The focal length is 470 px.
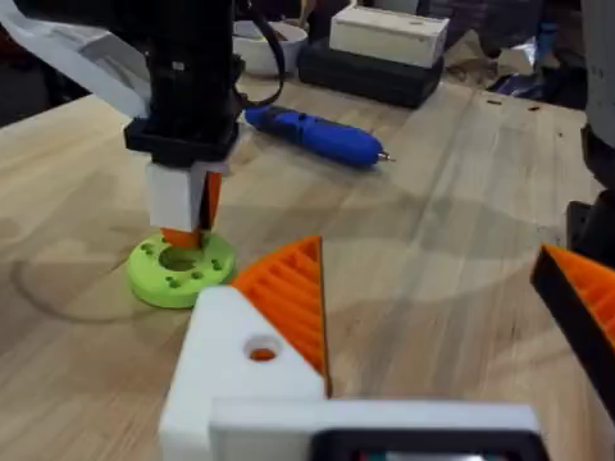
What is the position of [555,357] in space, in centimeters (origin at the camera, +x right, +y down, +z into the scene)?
(19.9, 10.2, 36.8)

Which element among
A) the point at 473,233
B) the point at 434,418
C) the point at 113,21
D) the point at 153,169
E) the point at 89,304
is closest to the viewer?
the point at 434,418

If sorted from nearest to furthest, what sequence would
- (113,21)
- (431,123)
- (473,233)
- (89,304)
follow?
(113,21)
(89,304)
(473,233)
(431,123)

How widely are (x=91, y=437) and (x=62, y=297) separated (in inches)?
5.30

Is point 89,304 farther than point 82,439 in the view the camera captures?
Yes

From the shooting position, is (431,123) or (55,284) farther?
(431,123)

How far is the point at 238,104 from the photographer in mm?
369

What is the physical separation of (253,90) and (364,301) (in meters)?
0.521

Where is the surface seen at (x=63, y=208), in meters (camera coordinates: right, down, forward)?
(-0.249, -0.023, 0.484)

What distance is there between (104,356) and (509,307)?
1.097ft

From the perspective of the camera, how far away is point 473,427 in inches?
3.87

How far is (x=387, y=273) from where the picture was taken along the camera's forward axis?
0.438 meters

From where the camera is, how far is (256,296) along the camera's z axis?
0.157 meters

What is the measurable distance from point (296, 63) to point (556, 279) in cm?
75.2

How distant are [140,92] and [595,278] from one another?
11.70 inches

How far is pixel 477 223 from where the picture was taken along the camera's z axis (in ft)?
1.706

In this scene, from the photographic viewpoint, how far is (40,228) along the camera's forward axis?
0.454m

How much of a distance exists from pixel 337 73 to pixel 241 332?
0.737 metres

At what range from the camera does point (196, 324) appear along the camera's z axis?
0.457ft

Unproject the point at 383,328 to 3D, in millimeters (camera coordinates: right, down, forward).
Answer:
(63, 80, 380)

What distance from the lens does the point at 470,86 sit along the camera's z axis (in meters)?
0.936

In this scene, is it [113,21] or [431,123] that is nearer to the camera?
[113,21]

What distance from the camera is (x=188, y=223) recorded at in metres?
0.358
